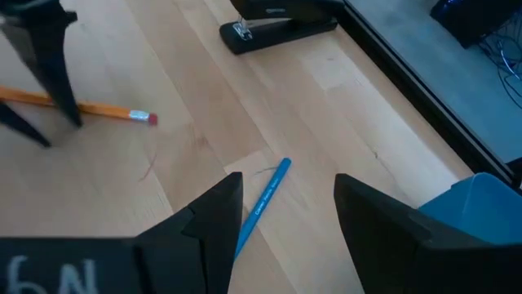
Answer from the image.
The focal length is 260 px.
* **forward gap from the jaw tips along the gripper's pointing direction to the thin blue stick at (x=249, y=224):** 0.06 meters
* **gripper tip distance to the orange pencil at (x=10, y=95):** 0.22 meters
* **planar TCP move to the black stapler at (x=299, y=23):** 0.03 meters to the right; 0.08 meters up
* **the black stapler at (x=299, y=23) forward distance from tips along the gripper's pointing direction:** 0.24 meters
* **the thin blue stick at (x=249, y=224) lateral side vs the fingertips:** left
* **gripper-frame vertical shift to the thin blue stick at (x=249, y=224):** 0.06 meters down
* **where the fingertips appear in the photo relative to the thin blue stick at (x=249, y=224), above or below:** above
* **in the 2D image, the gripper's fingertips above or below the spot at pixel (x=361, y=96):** below
